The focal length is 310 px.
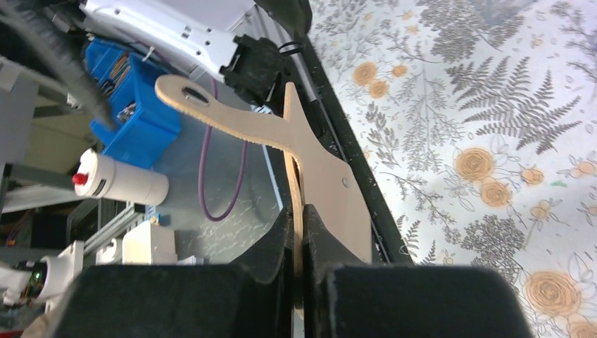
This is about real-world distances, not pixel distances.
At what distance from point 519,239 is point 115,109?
0.847 m

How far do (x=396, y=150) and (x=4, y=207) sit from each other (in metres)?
2.382

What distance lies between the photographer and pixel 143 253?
580 millimetres

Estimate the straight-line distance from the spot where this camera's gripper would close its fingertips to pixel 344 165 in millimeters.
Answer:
71

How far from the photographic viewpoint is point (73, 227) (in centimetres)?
244.1

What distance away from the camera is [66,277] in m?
0.767

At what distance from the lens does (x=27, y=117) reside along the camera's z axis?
6.535 feet

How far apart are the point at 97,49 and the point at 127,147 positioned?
18.22 inches

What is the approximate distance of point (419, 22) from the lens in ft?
1.463

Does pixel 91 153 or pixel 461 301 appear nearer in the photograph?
pixel 461 301

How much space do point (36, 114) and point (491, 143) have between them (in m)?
2.990

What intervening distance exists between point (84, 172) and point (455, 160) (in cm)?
64.9

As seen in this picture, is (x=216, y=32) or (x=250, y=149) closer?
(x=216, y=32)

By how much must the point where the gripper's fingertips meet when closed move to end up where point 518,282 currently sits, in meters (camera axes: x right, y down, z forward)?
(0.221, 0.093, 0.156)

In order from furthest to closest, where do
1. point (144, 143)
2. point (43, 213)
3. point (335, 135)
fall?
point (43, 213) → point (144, 143) → point (335, 135)

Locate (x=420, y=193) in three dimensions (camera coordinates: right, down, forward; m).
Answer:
(0.150, 0.026, 0.383)

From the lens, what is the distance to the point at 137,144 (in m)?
0.691

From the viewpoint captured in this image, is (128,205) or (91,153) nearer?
(91,153)

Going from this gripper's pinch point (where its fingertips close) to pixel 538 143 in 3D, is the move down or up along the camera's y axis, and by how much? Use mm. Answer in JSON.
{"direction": "up", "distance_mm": 50}

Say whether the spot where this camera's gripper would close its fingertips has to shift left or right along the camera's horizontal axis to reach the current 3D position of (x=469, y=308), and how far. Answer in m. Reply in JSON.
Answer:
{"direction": "right", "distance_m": 0.018}

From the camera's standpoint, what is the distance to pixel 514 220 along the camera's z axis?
32.1 centimetres

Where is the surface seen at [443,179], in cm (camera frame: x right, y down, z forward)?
(17.4, 0.8, 37.1)

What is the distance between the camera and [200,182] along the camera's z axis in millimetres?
607

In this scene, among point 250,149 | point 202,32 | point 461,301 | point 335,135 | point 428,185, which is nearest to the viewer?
point 461,301

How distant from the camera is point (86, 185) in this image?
57.2 cm

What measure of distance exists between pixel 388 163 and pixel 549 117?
18.2 cm

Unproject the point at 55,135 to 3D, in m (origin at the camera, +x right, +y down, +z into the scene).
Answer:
(-1.975, -0.297, 2.422)
